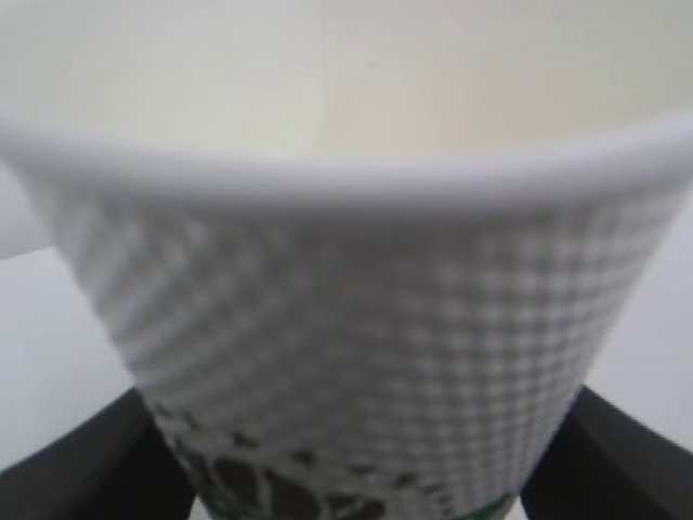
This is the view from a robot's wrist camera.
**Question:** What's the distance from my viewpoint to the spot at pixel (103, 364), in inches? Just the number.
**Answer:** 6.7

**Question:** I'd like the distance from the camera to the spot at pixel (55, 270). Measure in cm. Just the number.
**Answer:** 21.0

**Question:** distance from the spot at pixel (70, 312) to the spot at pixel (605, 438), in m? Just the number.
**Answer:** 0.175

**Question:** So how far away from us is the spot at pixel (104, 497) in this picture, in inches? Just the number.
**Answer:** 2.7

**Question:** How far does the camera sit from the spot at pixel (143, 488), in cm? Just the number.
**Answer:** 7.8

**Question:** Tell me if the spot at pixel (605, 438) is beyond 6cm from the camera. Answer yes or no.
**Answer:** Yes

